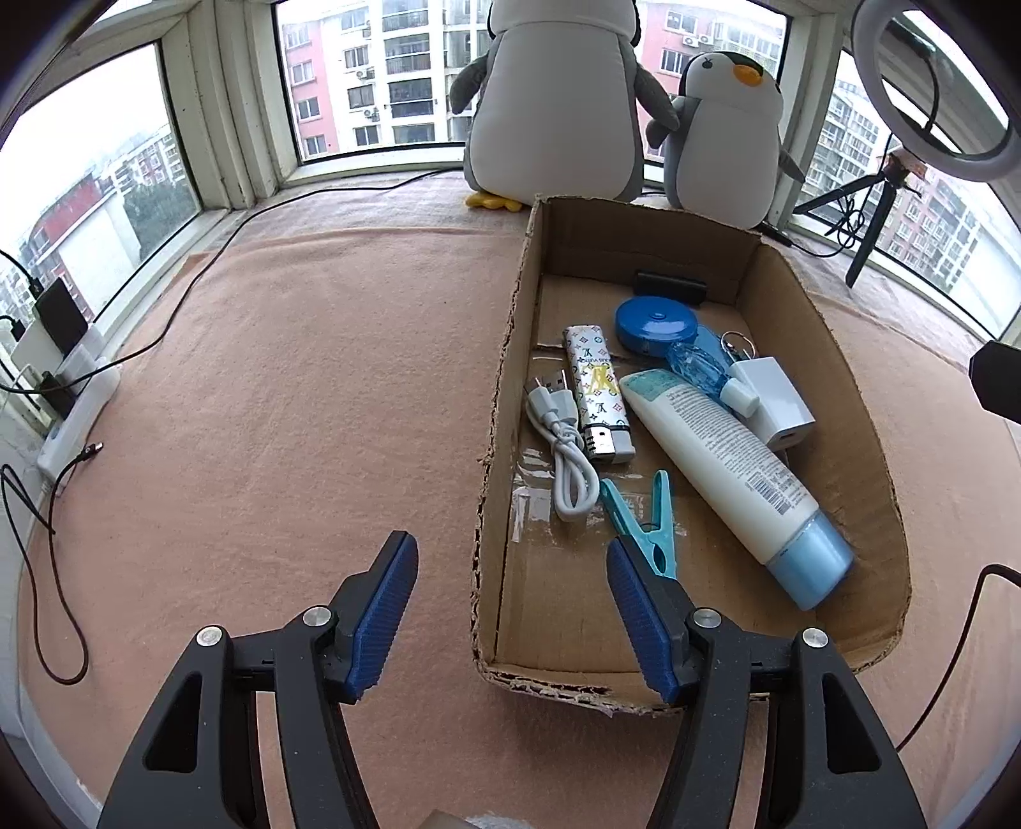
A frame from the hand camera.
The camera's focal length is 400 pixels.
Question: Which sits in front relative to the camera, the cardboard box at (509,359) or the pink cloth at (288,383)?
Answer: cardboard box

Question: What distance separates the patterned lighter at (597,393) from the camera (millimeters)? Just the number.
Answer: 190

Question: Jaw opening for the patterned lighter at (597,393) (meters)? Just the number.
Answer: 0.024

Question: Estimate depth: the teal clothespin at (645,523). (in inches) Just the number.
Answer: 6.4

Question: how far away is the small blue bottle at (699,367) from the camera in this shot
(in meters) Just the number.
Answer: 0.184

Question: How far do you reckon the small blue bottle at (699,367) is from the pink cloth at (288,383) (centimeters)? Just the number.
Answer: 23.6

